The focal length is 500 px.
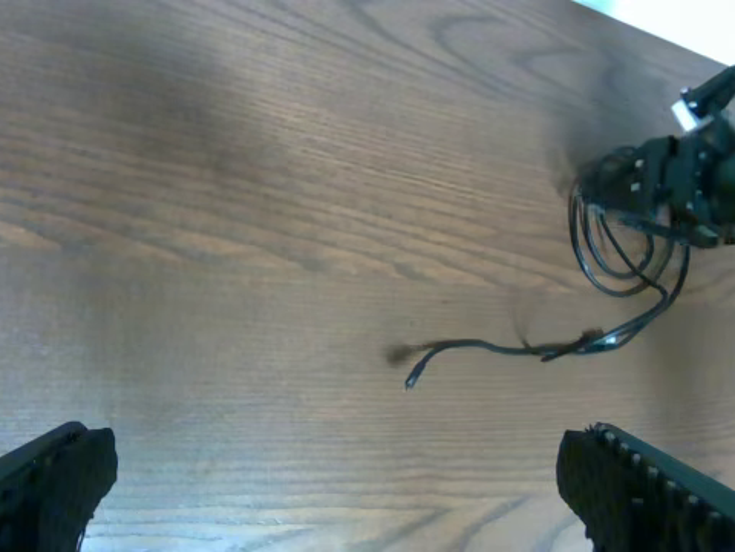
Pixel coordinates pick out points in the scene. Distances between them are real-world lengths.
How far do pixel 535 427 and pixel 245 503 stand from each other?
0.852 ft

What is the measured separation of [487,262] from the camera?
45.6 cm

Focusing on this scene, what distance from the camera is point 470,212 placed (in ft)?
1.504

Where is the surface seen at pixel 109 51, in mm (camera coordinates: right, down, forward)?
(-181, -157, 336)

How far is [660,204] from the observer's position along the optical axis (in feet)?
1.378

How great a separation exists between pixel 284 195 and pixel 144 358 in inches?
6.04

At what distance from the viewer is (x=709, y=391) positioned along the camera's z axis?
567 millimetres

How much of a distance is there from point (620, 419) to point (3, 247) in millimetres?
535

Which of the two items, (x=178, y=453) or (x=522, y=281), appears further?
(x=522, y=281)

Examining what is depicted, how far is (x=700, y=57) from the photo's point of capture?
0.698 m

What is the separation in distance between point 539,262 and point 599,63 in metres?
0.277

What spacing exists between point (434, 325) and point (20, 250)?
0.300m

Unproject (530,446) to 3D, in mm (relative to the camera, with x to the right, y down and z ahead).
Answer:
(141, 149, 439)

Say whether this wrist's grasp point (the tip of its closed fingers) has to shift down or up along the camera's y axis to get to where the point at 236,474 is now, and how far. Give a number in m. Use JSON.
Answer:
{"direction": "down", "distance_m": 0.097}

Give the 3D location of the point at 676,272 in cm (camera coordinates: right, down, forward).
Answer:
(34.9, -0.4, 57.9)

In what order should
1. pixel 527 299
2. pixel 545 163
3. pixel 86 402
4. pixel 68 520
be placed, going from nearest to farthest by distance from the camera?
pixel 68 520, pixel 86 402, pixel 527 299, pixel 545 163

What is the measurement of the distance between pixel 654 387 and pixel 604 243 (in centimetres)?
15.7

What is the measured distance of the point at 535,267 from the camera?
0.481 meters

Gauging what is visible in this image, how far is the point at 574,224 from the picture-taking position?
0.518 m

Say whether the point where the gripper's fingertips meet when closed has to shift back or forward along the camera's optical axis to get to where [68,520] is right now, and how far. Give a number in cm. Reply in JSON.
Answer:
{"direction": "back", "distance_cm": 1.7}

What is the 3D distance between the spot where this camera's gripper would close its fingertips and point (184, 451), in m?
0.256

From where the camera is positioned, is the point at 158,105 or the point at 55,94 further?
the point at 158,105

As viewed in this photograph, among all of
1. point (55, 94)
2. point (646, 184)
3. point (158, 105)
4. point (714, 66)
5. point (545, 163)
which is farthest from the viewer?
point (714, 66)

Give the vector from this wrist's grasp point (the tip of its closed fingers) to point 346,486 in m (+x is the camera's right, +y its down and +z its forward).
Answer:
(-0.009, 0.118, 0.262)

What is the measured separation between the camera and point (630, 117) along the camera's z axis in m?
0.596

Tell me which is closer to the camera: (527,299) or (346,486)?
(346,486)

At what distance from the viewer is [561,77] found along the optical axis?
0.553 metres
